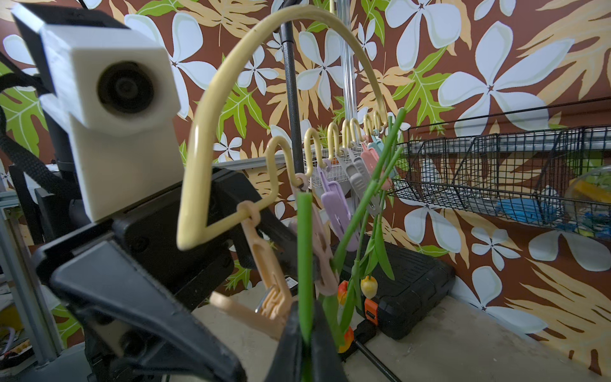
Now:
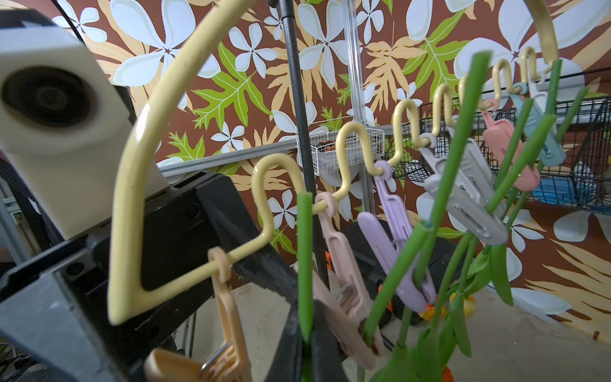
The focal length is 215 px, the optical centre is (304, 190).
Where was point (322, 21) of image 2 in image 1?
[320, 47]
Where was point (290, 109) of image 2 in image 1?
[287, 125]
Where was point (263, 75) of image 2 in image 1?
[263, 92]
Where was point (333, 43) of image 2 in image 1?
[330, 68]
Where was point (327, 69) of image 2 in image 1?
[324, 91]
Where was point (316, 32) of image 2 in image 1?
[315, 57]
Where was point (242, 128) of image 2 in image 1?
[239, 139]
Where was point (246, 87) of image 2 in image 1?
[246, 102]
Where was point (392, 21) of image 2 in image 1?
[384, 52]
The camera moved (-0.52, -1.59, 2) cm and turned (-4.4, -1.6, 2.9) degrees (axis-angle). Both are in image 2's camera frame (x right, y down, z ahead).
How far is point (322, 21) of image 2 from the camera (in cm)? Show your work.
Match in image 1: (320, 47)
Lens distortion: small, but non-square pixels can throw off triangulation
Depth ≈ 73.6 cm
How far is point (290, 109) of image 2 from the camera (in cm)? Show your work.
Match in image 1: (287, 125)
Lens distortion: small
Without the rotation = (287, 125) rotated by (4.4, 1.6, -2.9) degrees = (289, 108)
Parallax in x = 289 - 290 = -1 px, too small to triangulate
Depth ≈ 74.2 cm
